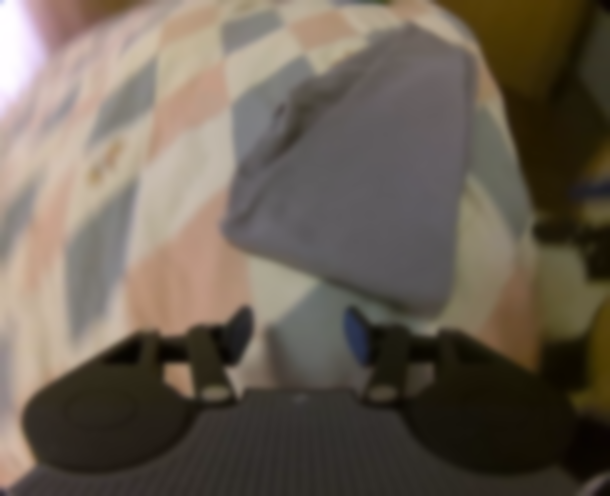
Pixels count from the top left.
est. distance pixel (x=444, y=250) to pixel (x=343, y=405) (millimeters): 176
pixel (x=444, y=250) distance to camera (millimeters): 198
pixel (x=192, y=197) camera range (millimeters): 250
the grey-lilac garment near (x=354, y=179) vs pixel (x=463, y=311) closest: pixel (x=463, y=311)
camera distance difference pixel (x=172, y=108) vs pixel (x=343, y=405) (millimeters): 280
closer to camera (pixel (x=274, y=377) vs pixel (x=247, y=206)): pixel (x=274, y=377)
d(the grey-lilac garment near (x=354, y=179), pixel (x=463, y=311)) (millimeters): 136
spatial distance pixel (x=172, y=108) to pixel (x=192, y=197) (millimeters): 188
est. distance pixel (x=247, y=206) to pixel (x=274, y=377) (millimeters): 124
